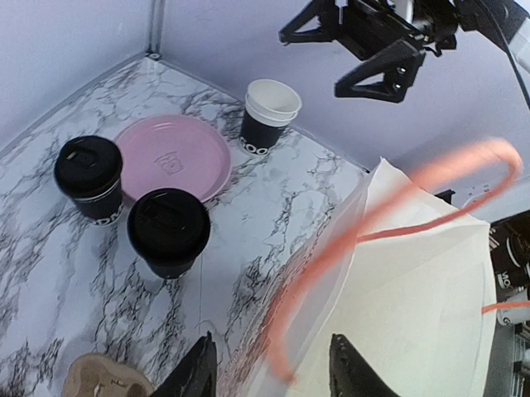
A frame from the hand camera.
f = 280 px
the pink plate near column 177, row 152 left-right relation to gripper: Left.
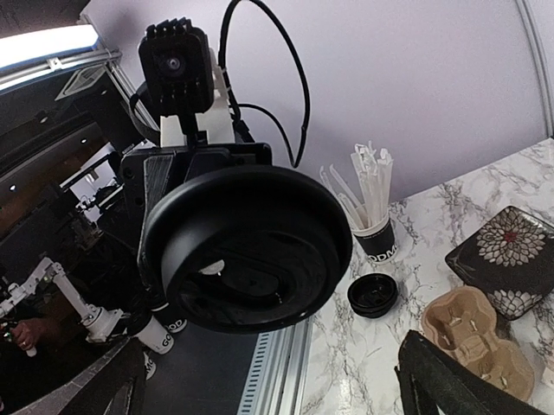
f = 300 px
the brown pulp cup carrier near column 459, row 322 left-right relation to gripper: Right.
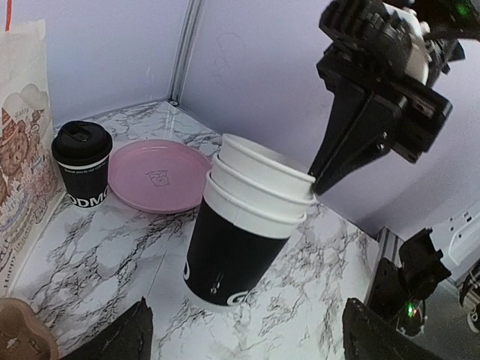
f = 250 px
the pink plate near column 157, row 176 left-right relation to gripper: Left.
